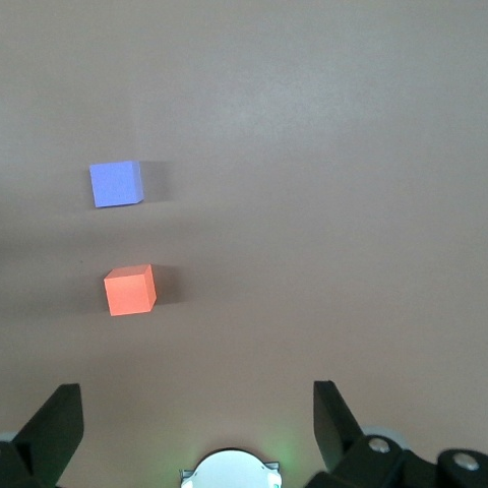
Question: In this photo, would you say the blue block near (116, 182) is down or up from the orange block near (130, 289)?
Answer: Up.

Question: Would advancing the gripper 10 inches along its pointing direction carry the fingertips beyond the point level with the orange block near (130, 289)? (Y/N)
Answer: N.

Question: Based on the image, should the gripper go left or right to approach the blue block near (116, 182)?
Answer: Left.

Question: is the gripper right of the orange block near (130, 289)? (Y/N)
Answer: Y.

